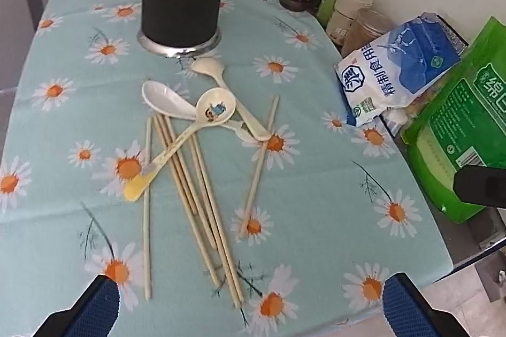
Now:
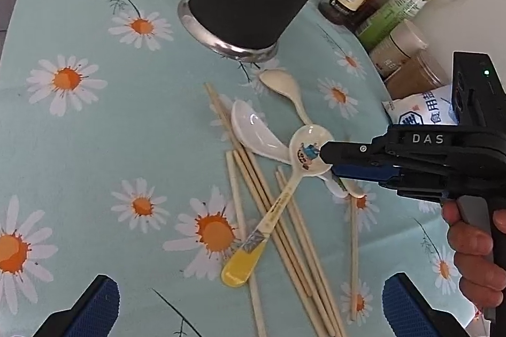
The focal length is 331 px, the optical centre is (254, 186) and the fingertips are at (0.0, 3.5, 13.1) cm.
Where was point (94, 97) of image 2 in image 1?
[67, 98]
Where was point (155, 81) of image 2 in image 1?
[110, 82]
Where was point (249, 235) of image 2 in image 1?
[148, 167]
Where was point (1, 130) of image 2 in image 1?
[15, 124]
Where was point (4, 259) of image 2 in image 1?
[5, 186]
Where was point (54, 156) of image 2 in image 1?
[41, 133]
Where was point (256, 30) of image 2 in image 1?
[185, 32]
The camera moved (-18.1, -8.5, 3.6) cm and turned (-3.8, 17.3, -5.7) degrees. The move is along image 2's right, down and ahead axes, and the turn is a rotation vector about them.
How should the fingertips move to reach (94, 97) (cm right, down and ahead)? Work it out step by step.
Match in image 1: (67, 98)
Lens distortion: too large to triangulate
Depth ≈ 21.8 cm
Right of the camera ≈ -11.9 cm
Down from the camera ≈ -6.6 cm
From the fingertips = (right, down, depth) - fingertips = (-11.9, -6.6, 21.8) - (0.0, 3.5, 13.1) = (-11.9, -10.1, 8.7) cm
Would the fingertips close on that exact spot? no
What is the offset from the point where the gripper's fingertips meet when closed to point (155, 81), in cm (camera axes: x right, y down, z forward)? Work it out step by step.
Match in image 1: (110, 82)
Lens distortion: too large to triangulate
Depth ≈ 25.2 cm
Right of the camera ≈ -8.1 cm
Down from the camera ≈ -8.6 cm
From the fingertips = (right, down, depth) - fingertips = (-8.1, -8.6, 25.2) - (0.0, 3.5, 13.1) = (-8.1, -12.1, 12.1) cm
Would the fingertips close on that exact spot? no
